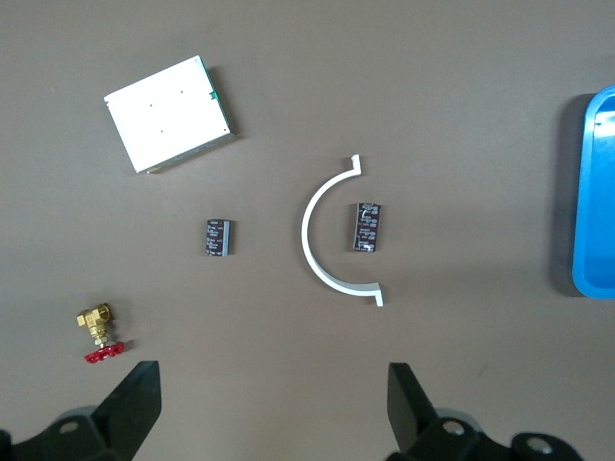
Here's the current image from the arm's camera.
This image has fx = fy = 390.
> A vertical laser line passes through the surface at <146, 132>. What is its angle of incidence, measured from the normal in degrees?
1
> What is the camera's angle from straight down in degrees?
7
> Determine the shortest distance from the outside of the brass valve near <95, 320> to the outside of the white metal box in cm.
19.7
